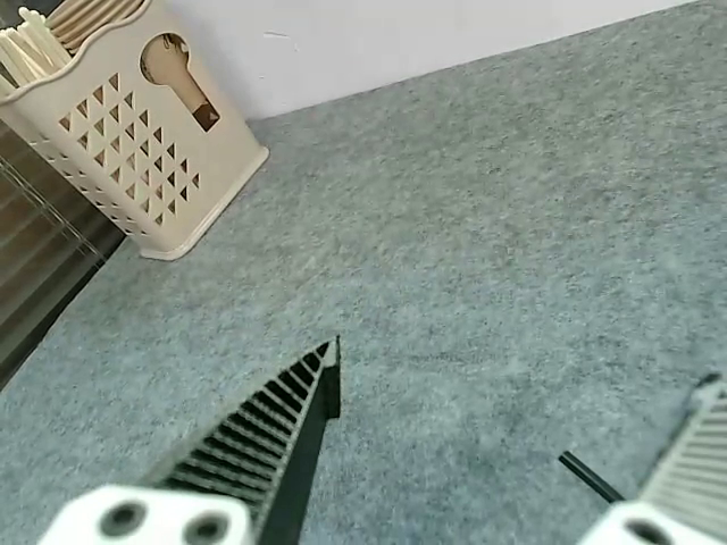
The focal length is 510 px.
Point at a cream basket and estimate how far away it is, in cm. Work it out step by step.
Position in the image: (138, 136)
Edge pixels: (77, 188), (217, 87)
Apparent span = √((217 - 77)² + (188 - 87)²) = 173 px
Actual span ≈ 13.6 cm
Distance = focal length × actual span / apparent span = 510 × 13.6 / 173 = 40.1 cm
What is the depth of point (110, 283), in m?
0.435
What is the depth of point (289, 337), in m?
0.288
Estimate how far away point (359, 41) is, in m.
0.447
